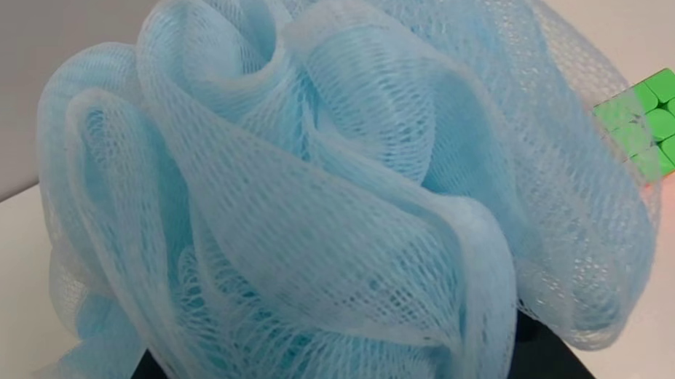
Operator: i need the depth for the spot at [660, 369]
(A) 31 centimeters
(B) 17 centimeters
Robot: A
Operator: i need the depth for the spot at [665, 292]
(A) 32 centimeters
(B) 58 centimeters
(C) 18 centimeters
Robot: A
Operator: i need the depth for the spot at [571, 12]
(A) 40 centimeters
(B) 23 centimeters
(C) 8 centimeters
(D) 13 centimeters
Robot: A
